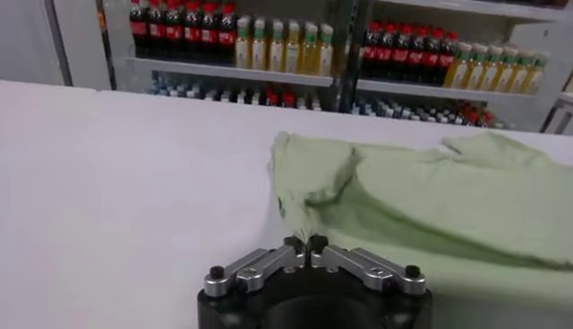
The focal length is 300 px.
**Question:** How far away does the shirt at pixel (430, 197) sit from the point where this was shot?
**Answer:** About 38.1 centimeters

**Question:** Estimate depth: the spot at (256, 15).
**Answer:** About 143.5 centimeters

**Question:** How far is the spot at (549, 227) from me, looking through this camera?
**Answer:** About 34.8 centimeters

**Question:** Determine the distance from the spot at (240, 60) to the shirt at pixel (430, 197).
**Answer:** About 109.7 centimeters

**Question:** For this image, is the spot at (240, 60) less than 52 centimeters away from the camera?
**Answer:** No

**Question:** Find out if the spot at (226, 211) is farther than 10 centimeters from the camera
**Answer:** Yes

